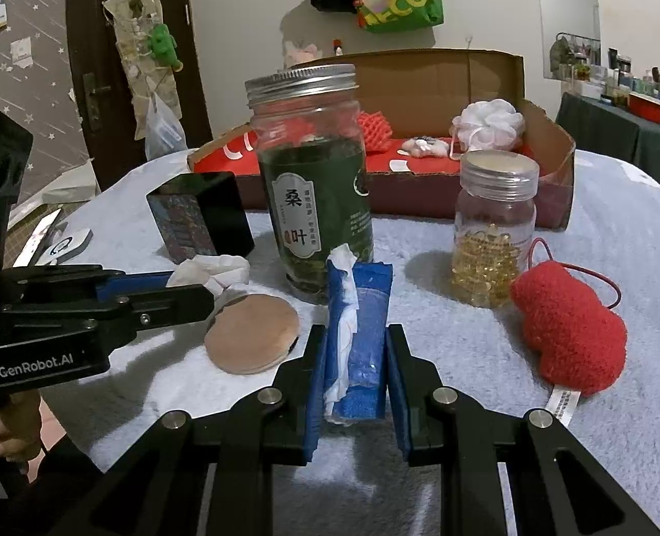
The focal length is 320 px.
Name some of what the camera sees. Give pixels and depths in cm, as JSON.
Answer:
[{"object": "red knitted plush", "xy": [571, 327], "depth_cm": 10.1}, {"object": "blue soft packet", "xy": [367, 331], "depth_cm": 11.5}, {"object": "white puff", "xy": [487, 124], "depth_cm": 31.9}, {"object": "tissue", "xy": [213, 270], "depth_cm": 16.3}]

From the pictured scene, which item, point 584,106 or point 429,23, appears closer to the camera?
point 584,106

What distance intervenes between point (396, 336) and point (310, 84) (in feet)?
0.356

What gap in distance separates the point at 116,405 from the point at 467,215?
0.214 metres

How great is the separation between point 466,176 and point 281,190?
8.9cm

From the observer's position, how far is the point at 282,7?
3.684 feet

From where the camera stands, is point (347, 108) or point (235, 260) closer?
point (347, 108)

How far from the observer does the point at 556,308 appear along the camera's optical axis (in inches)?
4.39

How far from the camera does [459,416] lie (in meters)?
0.068

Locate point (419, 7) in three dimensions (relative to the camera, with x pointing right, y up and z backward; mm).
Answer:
(306, 944, -827)

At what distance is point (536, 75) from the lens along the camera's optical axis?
94.1 cm

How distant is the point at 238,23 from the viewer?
122.5 cm

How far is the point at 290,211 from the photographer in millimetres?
154

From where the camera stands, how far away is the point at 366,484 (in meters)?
0.097

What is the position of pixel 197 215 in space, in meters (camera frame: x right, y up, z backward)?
(-0.090, 0.035, -0.199)

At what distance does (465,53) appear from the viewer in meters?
0.336

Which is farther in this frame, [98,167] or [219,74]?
[219,74]

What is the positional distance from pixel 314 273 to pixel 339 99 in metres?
0.091
